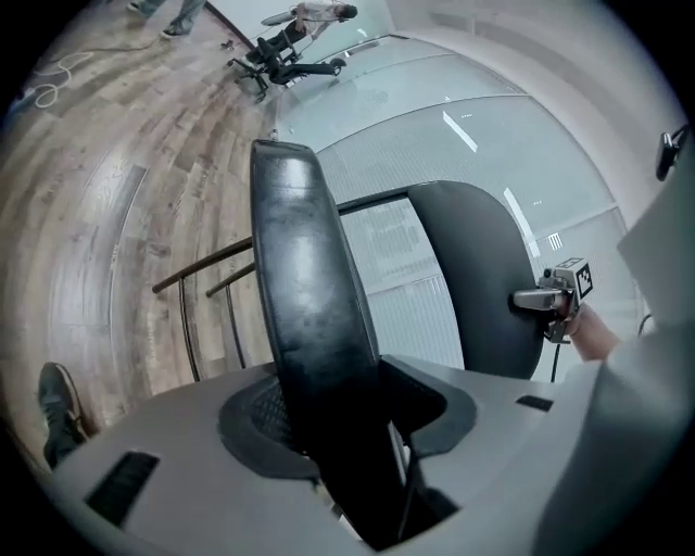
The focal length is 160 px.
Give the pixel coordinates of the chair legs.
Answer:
(189, 330)

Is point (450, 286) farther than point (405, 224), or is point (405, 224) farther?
point (405, 224)

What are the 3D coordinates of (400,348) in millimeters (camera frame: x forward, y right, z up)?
(756, 253, -345)

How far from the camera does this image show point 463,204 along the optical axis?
22.9cm

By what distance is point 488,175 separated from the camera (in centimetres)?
66.3

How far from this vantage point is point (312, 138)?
114.5 cm

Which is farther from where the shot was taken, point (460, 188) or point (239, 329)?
point (239, 329)

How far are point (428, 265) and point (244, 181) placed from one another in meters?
1.23

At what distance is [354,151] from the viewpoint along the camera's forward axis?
39.06 inches

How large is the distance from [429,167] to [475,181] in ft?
0.89

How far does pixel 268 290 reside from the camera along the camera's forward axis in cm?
6.7

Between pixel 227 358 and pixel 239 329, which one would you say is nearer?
pixel 227 358

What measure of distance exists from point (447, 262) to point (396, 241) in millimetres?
615

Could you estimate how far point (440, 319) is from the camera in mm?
703

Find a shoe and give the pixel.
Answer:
(60, 407)

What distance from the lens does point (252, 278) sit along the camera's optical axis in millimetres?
780

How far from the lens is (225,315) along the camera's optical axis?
58.1 cm

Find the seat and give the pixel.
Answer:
(305, 294)

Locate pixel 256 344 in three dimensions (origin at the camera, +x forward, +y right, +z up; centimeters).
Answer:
(68.1, -43.3, -31.2)

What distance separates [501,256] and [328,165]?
4.026ft
